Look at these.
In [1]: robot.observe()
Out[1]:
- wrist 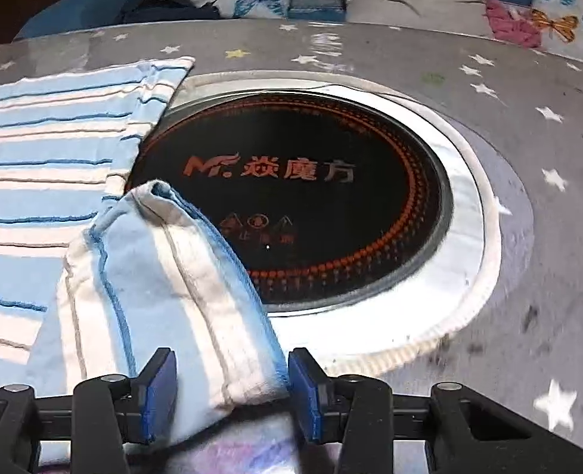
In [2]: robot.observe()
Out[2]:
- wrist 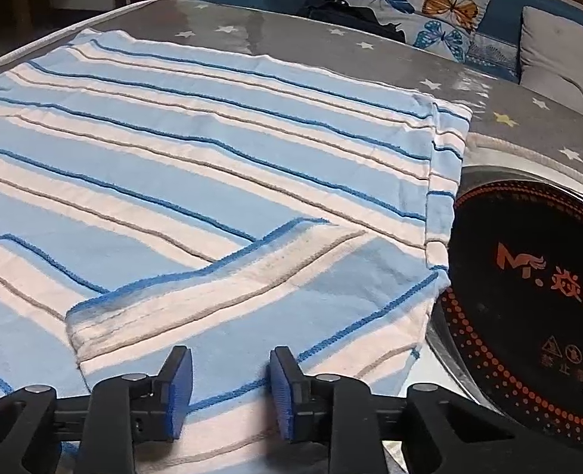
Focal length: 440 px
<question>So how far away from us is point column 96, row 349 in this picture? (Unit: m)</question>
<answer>Relative to the camera, point column 96, row 349 sits at a depth of 0.157 m.</answer>
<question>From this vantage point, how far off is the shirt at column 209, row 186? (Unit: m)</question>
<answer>As far as I can tell, the shirt at column 209, row 186 is 0.250 m from the camera.</answer>
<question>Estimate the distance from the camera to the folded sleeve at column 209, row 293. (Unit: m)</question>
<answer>The folded sleeve at column 209, row 293 has a depth from the camera of 0.187 m.</answer>
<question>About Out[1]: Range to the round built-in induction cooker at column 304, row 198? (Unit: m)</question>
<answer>The round built-in induction cooker at column 304, row 198 appears at a camera distance of 0.266 m.</answer>
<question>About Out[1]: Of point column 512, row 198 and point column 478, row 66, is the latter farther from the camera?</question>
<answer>Yes</answer>
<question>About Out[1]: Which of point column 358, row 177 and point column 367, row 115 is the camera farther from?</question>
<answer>Looking at point column 358, row 177 and point column 367, row 115, the one further back is point column 367, row 115.</answer>
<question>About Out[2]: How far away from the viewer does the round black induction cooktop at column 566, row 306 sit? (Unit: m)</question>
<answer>The round black induction cooktop at column 566, row 306 lies at roughly 0.226 m from the camera.</answer>
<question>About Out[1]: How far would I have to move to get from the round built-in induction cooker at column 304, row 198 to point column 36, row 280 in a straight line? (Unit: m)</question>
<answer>A string stretched from the round built-in induction cooker at column 304, row 198 to point column 36, row 280 would measure 0.158 m.</answer>
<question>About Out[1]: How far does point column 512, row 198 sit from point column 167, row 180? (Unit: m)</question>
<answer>Going straight from point column 167, row 180 to point column 512, row 198 covers 0.229 m.</answer>
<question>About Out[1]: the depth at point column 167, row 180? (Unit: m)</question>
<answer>The camera depth at point column 167, row 180 is 0.278 m.</answer>
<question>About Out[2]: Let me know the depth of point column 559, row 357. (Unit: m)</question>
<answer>As far as I can tell, point column 559, row 357 is 0.199 m from the camera.</answer>
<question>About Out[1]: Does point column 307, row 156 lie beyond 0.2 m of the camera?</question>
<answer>Yes</answer>
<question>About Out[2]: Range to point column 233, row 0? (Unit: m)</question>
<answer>The z-distance from the camera to point column 233, row 0 is 1.244 m.</answer>
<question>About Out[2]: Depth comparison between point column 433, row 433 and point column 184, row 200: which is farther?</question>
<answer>When point column 433, row 433 and point column 184, row 200 are compared by camera distance, the farther is point column 184, row 200.</answer>
